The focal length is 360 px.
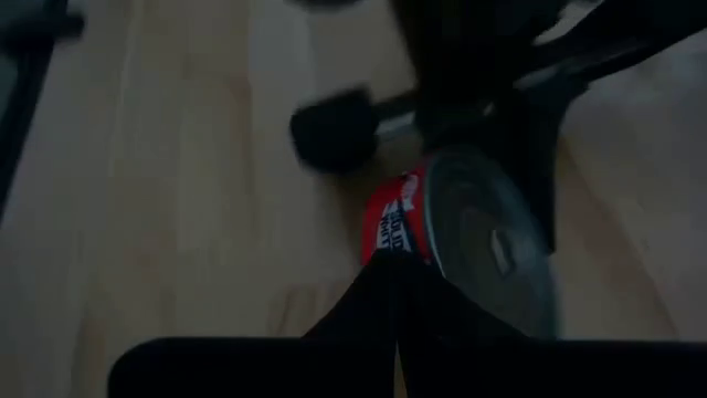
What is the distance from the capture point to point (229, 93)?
9.23 inches

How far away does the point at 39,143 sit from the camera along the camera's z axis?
219 mm

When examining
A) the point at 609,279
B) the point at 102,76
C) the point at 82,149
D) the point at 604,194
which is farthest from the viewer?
the point at 102,76

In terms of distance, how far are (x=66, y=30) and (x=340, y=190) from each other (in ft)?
0.837

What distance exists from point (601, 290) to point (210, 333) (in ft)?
0.602

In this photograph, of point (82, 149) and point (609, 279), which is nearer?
point (609, 279)

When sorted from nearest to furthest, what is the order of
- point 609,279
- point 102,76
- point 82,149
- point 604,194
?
point 609,279 → point 604,194 → point 82,149 → point 102,76

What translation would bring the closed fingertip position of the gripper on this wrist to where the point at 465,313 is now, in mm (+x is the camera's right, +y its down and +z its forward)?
(9, 2, -44)

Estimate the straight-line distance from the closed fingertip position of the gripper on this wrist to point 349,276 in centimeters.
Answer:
6.9

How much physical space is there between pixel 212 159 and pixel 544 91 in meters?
0.175

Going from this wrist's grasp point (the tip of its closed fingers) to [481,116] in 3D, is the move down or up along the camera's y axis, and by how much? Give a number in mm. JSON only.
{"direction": "up", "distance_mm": 55}

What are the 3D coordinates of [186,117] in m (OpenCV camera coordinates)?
(-0.107, -0.053, 0.226)

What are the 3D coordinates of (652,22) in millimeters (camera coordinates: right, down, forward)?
(118, -71, 142)

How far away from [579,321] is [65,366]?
0.761 ft

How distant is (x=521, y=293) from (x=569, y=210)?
3.28 inches

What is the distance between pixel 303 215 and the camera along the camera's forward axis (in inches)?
7.53

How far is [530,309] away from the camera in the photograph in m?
0.128

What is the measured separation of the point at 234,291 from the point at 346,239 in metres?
0.060

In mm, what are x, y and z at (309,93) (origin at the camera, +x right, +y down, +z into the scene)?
(-30, -70, 233)

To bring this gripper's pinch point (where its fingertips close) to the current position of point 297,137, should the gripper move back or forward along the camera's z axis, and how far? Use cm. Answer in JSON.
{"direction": "forward", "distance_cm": 3.9}

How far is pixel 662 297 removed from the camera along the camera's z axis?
0.543 feet

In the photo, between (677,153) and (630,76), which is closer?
(677,153)

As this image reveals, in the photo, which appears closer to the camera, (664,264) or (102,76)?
(664,264)

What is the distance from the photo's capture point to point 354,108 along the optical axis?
15.0cm

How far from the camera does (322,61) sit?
246 millimetres

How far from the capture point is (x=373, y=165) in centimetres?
20.4

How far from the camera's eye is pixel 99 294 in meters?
0.174
